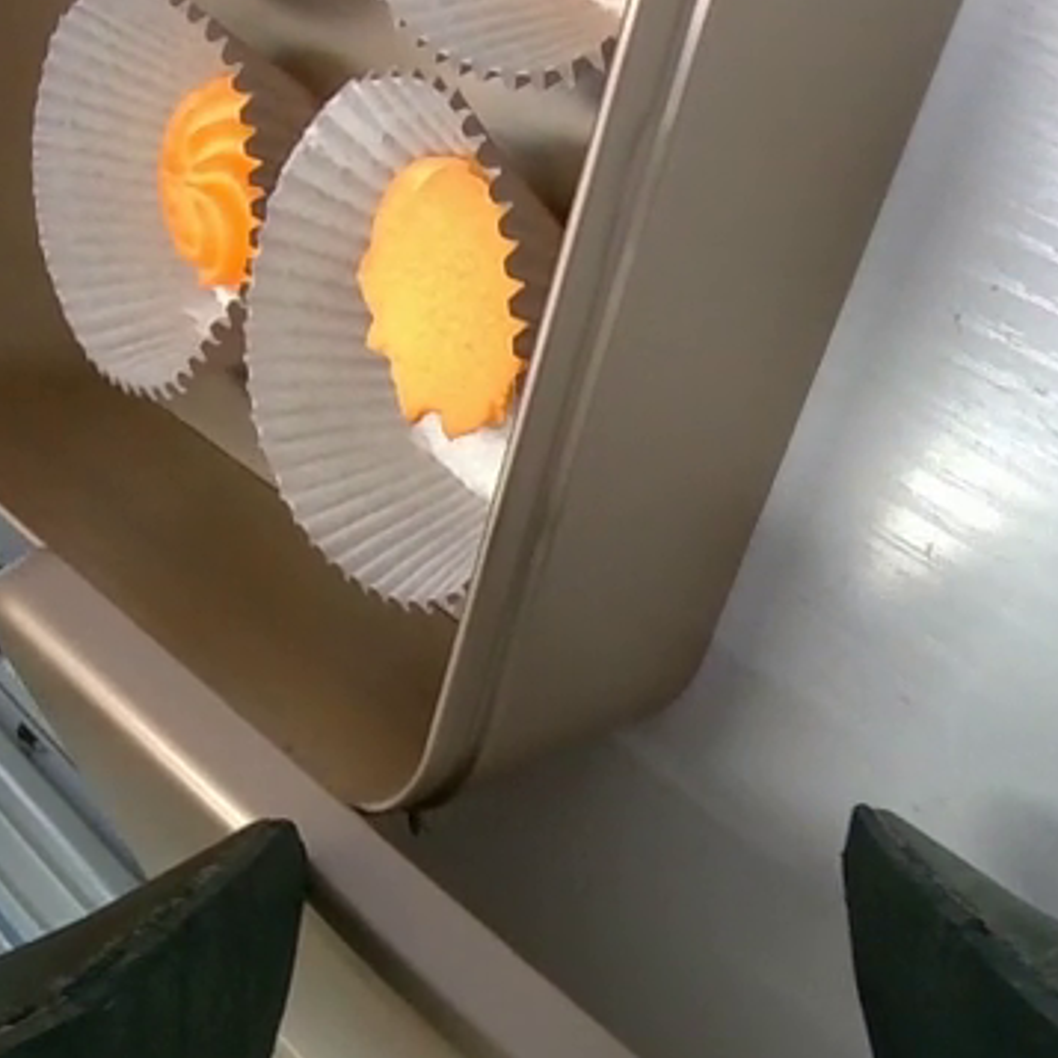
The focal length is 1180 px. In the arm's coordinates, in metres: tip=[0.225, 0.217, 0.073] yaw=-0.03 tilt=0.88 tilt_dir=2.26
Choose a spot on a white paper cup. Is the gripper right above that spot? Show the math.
White paper cup: pixel (327, 416)
Going straight down, the gripper lands at: (775, 746)
Offset right in the picture ≈ -0.069 m
Offset up in the picture ≈ 0.051 m
Picture right, in the arm's axes = (cos(yaw), sin(yaw)) = (cos(-0.03), sin(-0.03)) = (1.000, -0.030)
Picture up, in the arm's axes = (-sin(yaw), cos(yaw)) = (0.030, 1.000)
Move = offset right · picture right + offset up · picture up = -0.069 · (1.000, -0.030) + 0.051 · (0.030, 1.000) = (-0.067, 0.053) m
New position = tip + move = (0.225, 0.217) + (-0.067, 0.053) = (0.158, 0.270) m
Distance to move = √((-0.067)² + 0.053²) = 0.085 m
Lined up (within 0.02 m)? 0.085 ≥ 0.02, so no
